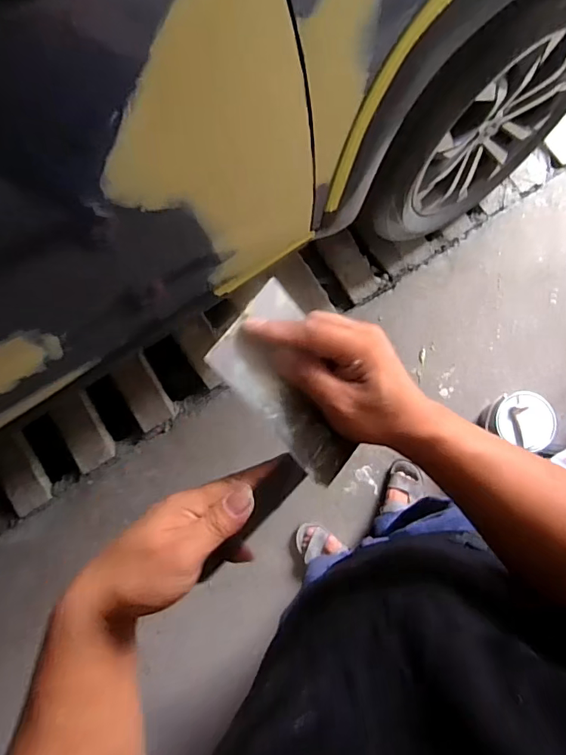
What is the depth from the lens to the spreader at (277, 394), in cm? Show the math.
Edge pixels: (237, 317), (356, 447)
Real size across the view ≈ 12.3 cm
Size in the image = sqrt((356 - 237)^2 + (447 - 317)^2) = 176 px
Focal length ≈ 460 px
Depth = focal length * real size / size in the image = 460 * 12.3 / 176 = 32.1 cm
